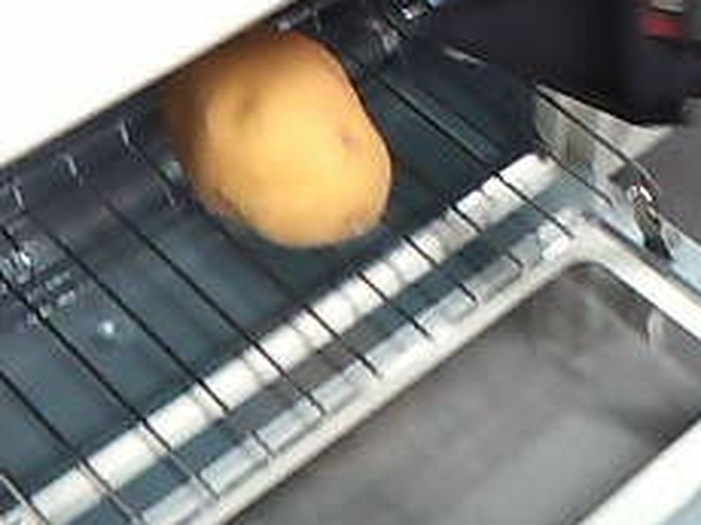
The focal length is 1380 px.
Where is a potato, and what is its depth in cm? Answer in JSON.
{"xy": [281, 151], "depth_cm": 45.1}
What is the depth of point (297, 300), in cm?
53.9
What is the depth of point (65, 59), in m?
0.37
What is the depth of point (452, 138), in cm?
59.5
